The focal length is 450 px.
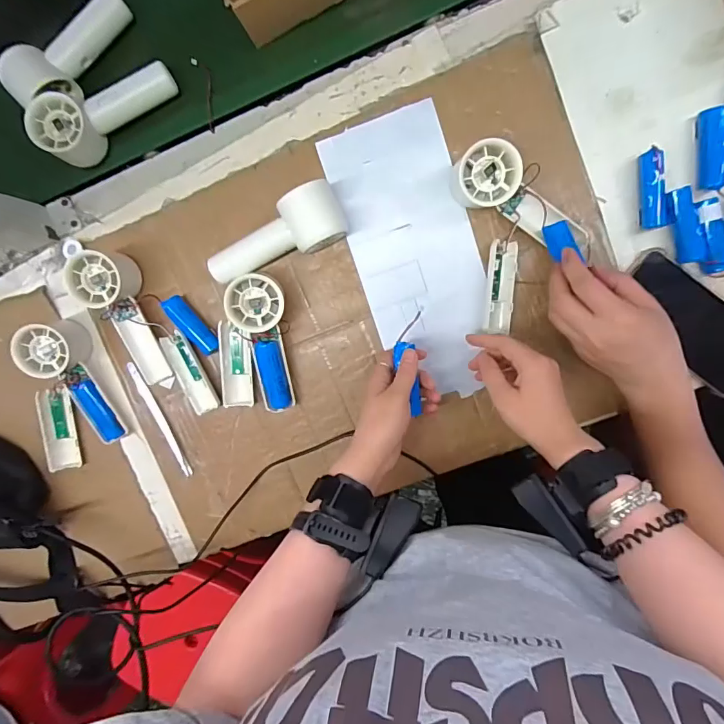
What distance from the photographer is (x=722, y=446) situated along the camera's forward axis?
0.654 m

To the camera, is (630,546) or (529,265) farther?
(529,265)

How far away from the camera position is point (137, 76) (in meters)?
0.456

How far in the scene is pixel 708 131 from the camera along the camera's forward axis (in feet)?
1.404

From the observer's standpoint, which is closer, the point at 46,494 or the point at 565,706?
the point at 565,706

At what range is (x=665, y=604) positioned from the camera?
0.985ft

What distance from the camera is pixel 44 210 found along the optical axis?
1.642 ft

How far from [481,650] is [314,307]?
360mm

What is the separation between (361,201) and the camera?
475 millimetres

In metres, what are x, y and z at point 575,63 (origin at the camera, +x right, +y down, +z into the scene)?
(0.211, -0.294, 0.441)

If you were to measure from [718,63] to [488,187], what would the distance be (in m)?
0.254

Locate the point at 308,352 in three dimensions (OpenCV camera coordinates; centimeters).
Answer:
(-5.9, -1.1, 50.0)

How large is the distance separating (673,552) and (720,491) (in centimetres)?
16.6

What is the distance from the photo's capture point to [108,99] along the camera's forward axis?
1.507 ft

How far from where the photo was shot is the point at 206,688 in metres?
0.288

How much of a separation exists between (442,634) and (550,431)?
0.702 ft

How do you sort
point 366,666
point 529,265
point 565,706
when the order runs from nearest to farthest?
point 565,706 → point 366,666 → point 529,265

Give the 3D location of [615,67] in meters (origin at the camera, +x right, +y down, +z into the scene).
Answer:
(0.248, -0.288, 0.438)

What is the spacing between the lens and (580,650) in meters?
0.208

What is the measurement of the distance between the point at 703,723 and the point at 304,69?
0.576m

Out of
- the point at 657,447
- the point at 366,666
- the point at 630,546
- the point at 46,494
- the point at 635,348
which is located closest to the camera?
the point at 366,666

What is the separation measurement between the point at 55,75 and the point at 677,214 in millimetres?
655
